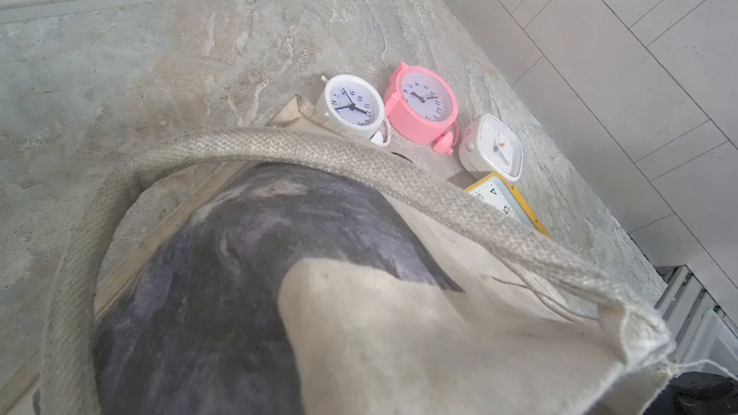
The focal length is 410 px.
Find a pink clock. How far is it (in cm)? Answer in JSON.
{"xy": [419, 97], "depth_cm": 60.1}
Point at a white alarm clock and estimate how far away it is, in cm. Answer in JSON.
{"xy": [488, 149], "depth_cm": 59.6}
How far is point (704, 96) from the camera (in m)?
0.603
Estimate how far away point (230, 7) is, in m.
0.577
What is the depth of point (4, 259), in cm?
34.8
